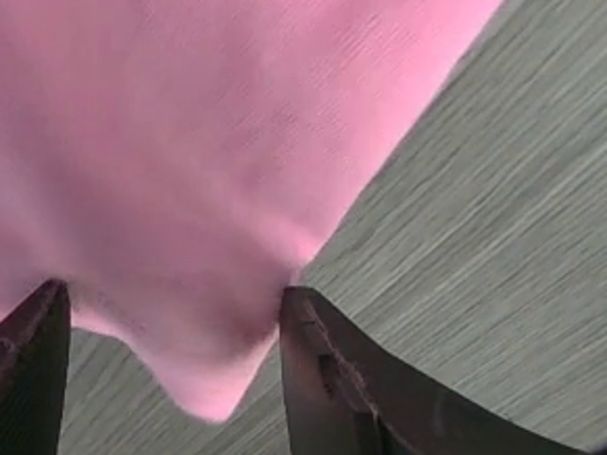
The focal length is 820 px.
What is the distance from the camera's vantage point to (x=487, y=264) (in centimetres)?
16.8

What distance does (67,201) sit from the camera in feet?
0.431

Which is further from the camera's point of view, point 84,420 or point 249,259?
point 84,420

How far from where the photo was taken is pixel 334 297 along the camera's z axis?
17.0cm

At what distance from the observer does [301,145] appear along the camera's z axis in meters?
0.129

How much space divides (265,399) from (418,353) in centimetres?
3.7

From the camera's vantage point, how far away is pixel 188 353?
0.163m

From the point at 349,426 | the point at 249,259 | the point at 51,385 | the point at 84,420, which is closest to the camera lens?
the point at 349,426

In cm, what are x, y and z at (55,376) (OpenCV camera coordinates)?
(-3.8, 2.3, 12.3)

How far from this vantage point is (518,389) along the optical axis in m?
0.213

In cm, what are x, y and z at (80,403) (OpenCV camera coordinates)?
(-5.2, 4.1, 18.7)

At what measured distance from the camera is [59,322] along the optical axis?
0.415 ft

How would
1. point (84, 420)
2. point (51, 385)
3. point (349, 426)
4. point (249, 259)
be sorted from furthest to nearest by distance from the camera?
point (84, 420) > point (249, 259) > point (51, 385) > point (349, 426)

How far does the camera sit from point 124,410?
192 millimetres

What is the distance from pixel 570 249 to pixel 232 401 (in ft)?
0.252

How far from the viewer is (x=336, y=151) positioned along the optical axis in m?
0.132

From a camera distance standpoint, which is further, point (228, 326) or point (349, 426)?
point (228, 326)

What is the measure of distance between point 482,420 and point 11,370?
55 millimetres

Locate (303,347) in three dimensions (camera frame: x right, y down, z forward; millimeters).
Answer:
(0, 17, 119)

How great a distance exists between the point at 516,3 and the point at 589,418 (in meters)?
0.149

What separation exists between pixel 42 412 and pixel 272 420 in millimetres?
103

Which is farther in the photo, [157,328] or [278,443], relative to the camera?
[278,443]

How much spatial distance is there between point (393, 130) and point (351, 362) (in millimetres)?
43
